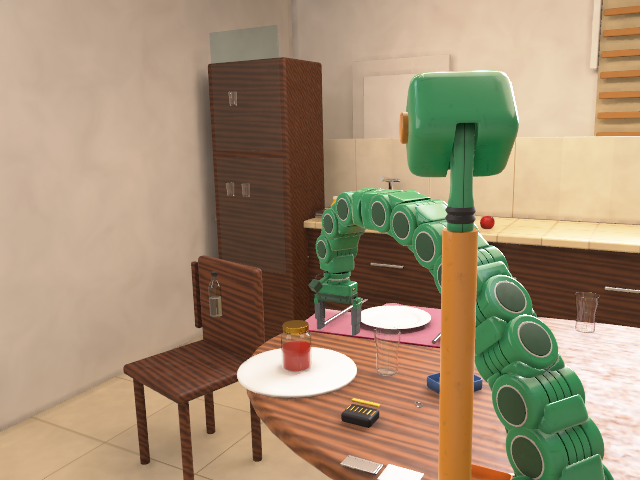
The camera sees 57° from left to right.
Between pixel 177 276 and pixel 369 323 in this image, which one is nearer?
pixel 369 323

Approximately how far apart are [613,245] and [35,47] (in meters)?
3.296

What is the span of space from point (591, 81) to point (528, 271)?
164.5 cm

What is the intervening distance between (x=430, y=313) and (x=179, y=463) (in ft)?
4.584

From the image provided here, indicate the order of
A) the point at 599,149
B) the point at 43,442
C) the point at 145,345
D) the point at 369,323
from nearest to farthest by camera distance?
the point at 369,323, the point at 43,442, the point at 599,149, the point at 145,345

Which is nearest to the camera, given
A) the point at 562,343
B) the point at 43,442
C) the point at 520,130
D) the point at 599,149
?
the point at 562,343

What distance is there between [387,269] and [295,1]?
8.946 feet

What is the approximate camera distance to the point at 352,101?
5.079 meters

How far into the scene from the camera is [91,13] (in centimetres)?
346.4

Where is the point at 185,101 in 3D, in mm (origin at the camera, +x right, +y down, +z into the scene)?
(-954, -982, 4201)

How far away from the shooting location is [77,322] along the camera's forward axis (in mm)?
3541

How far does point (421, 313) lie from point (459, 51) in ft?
9.442

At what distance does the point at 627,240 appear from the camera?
3269 mm

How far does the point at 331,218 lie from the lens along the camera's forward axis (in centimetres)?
143.6

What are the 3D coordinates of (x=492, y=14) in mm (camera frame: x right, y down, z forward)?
(1301, -1700, 4468)

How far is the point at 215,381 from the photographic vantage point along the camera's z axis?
2.548 meters

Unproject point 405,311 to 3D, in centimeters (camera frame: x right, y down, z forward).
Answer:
(36.4, 30.5, 252.5)

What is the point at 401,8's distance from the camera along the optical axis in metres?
4.800

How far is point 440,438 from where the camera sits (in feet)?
3.068

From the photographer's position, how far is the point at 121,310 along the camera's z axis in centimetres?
383.2

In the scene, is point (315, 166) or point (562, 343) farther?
point (315, 166)

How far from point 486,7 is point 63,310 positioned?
3.652 metres
